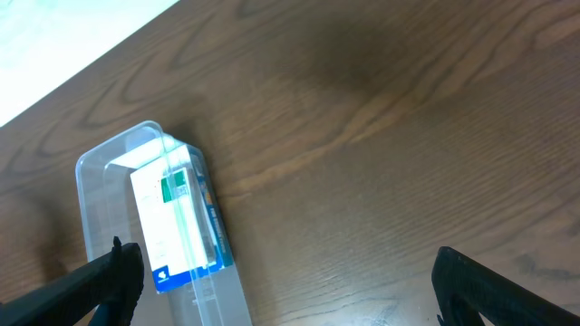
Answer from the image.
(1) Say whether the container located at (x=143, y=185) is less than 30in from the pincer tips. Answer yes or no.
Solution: Yes.
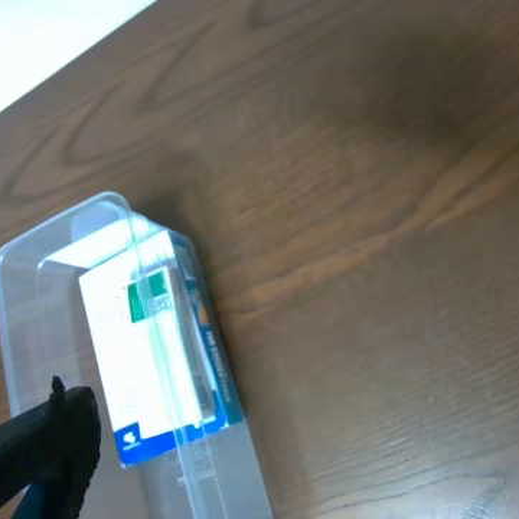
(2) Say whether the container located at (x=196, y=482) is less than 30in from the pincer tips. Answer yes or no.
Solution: Yes.
